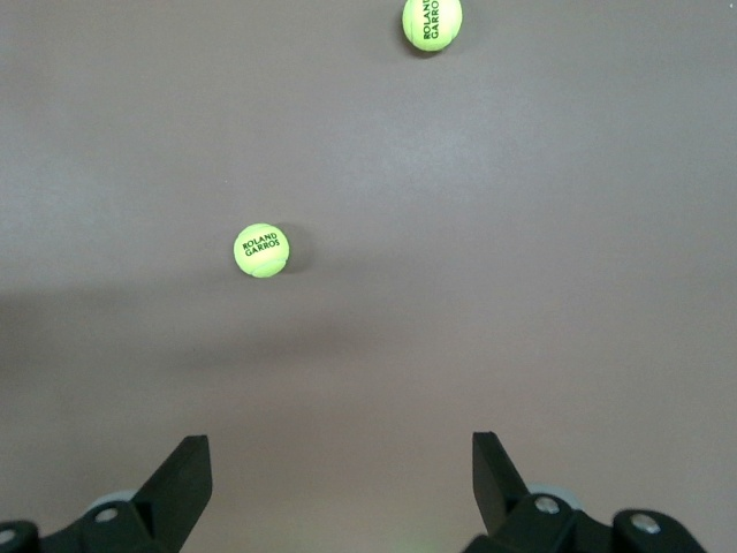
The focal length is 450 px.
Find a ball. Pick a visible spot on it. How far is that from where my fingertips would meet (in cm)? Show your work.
Where the fingertips would meet: at (341, 440), depth ≈ 16.4 cm
Ball: at (261, 247), depth ≈ 53.5 cm
Forward = object depth - fingertip depth = 53.5 - 16.4 = 37.1 cm
Right of the fingertips ≈ -12.0 cm
Down from the fingertips ≈ -9.7 cm
Total distance = √(forward² + right² + down²) = √(37.1² + (-12.0)² + (-9.7)²) = 40.2 cm
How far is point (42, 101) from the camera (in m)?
0.559
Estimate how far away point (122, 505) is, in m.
0.105
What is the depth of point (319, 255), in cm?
59.8
